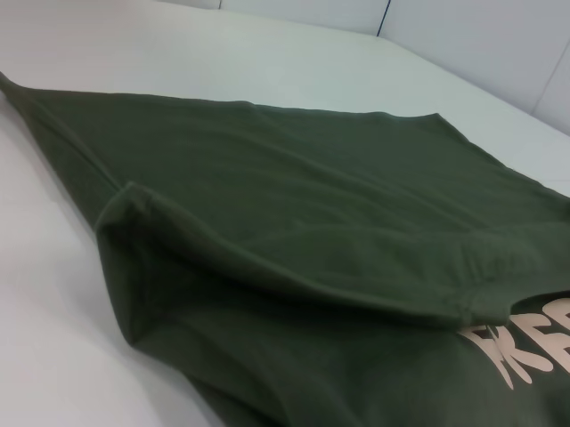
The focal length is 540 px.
Comparing how far point <207, 281> and point <68, 26> are from the camera, the farther is point <68, 26>.
When point <291, 337> and point <50, 95> are compared by distance to the camera, the closer is point <291, 337>.
The camera is separated from point <479, 224> by 0.449 m.
Checking point <91, 120> against point <454, 267>, the one with less depth is point <454, 267>.
The distance from point <454, 267> to point <291, 337> is 0.144 m.
